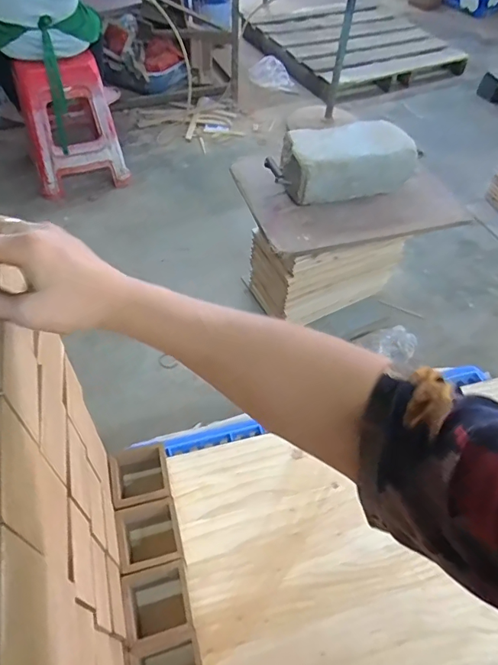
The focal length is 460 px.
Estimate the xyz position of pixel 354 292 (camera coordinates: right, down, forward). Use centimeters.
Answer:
(37.0, -14.1, 160.7)

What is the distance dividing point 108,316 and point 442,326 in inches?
63.42

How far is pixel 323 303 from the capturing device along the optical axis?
1.472 metres

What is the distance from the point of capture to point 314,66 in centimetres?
247.1

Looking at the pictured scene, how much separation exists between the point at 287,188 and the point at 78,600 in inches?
43.03

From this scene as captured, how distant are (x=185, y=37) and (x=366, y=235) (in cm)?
162.5

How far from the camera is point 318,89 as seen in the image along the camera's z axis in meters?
2.480

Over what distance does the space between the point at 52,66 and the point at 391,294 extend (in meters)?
1.443

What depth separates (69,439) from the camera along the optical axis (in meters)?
0.492

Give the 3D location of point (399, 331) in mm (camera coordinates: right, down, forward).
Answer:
(495, -4, 1502)

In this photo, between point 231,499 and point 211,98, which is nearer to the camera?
point 231,499

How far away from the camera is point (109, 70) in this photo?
7.599 feet

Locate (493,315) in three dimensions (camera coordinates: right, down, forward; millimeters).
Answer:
(890, -63, 1662)

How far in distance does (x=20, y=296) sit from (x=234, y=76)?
246.2 centimetres

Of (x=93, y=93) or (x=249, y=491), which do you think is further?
(x=93, y=93)

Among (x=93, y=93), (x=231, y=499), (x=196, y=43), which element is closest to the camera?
(x=231, y=499)

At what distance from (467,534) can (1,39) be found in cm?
193.9

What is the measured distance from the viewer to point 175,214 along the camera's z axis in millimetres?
1950

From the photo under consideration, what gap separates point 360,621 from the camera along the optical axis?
708mm

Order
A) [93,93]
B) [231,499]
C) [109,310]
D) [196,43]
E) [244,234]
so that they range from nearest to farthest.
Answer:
[109,310] → [231,499] → [93,93] → [244,234] → [196,43]

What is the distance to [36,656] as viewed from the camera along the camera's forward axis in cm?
27.1

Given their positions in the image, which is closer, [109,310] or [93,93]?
[109,310]

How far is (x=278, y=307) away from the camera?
1521mm
